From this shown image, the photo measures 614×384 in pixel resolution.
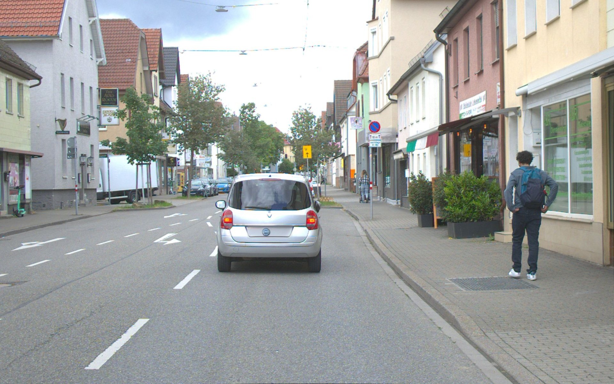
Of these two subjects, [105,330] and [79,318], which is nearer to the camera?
[105,330]

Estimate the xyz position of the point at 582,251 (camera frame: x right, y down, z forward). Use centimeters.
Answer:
(443, 99, 1747)

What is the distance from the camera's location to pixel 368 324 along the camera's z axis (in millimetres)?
11377

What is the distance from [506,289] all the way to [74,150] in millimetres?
41552

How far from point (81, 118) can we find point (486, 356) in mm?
46818

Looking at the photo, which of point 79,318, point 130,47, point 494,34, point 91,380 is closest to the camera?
point 91,380

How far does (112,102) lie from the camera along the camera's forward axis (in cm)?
6159

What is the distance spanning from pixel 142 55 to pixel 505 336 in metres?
67.2

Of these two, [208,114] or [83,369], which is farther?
[208,114]

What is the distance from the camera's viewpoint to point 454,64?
36.2 m

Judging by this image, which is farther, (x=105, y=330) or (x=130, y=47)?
(x=130, y=47)

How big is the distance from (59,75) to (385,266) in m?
34.6

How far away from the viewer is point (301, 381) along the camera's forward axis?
8199 mm

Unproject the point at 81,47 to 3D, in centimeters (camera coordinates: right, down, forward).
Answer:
(-1112, -694, 5453)

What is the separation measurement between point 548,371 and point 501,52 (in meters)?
16.9

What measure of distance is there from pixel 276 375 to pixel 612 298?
17.6 feet

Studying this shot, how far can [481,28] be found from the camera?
27541mm

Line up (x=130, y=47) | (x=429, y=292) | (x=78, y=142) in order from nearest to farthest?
1. (x=429, y=292)
2. (x=78, y=142)
3. (x=130, y=47)

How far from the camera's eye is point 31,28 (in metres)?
50.4

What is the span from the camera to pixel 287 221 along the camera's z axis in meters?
16.5

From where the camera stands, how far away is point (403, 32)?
52.3 metres

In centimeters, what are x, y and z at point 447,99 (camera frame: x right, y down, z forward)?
(472, -291, 3622)

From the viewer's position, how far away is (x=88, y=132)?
56005 mm
